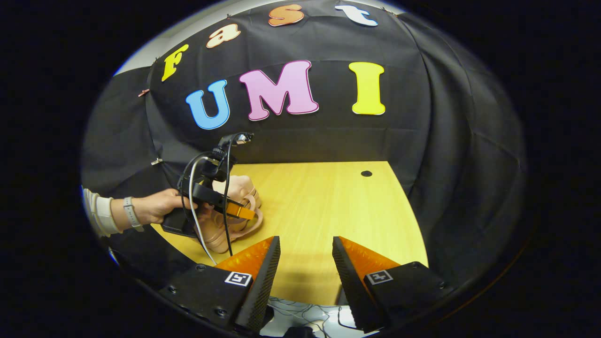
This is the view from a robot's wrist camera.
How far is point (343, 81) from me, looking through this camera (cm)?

Roughly 54.5 centimetres.

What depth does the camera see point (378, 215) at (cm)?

About 44.5 centimetres from the camera.

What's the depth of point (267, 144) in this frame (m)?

0.824 metres or so.

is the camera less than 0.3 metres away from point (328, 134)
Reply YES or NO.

NO

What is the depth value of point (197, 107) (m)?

I'd say 0.653 metres.

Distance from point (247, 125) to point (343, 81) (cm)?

roughly 55.9 centimetres

